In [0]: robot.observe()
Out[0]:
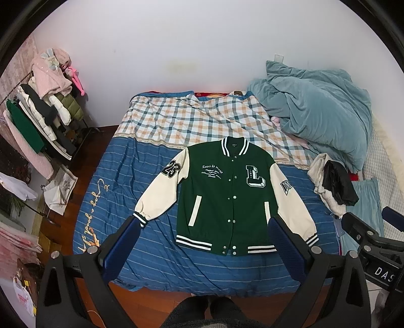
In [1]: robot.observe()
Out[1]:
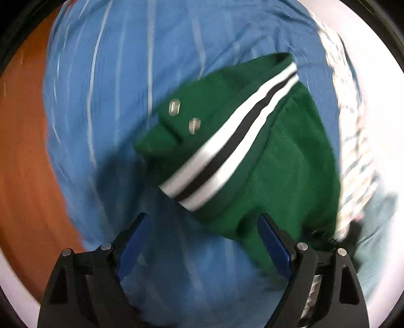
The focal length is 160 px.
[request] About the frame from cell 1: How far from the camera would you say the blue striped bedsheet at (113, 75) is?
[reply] roughly 0.127 m
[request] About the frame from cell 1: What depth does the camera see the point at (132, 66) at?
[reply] roughly 0.132 m
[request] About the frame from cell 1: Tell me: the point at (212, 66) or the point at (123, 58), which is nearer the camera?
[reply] the point at (123, 58)
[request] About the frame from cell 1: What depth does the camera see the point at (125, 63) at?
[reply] roughly 0.128 m
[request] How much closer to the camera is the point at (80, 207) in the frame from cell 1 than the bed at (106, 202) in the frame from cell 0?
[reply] 0.608 m
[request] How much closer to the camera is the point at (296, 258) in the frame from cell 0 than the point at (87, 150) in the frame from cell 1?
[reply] 0.061 m
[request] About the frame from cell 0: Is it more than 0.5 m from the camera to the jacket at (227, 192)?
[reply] yes
